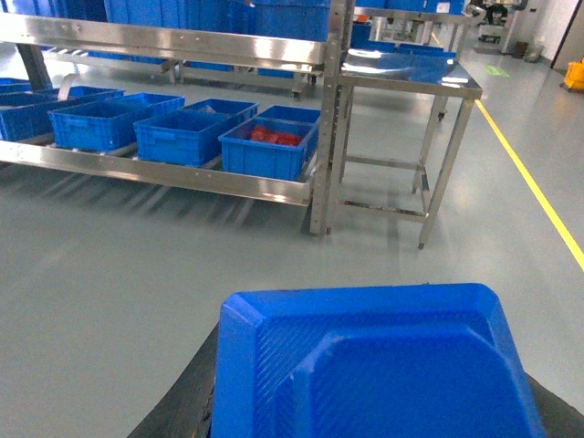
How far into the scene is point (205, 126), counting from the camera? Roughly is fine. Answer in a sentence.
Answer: The camera depth at point (205, 126) is 198 cm.
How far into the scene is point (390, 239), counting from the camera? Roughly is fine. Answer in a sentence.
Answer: The camera depth at point (390, 239) is 189 cm.
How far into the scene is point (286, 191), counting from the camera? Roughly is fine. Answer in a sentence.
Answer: The camera depth at point (286, 191) is 158 cm.
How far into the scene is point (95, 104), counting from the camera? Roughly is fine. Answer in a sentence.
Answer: The camera depth at point (95, 104) is 200 cm.
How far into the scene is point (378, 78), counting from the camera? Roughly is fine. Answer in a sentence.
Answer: The camera depth at point (378, 78) is 141 cm.
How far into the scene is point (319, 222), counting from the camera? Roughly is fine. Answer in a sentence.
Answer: The camera depth at point (319, 222) is 181 cm.
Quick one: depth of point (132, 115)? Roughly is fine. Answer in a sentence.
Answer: Point (132, 115) has a depth from the camera of 187 cm.
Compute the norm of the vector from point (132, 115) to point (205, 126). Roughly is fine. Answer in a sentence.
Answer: The segment joining point (132, 115) and point (205, 126) has a length of 36 cm.
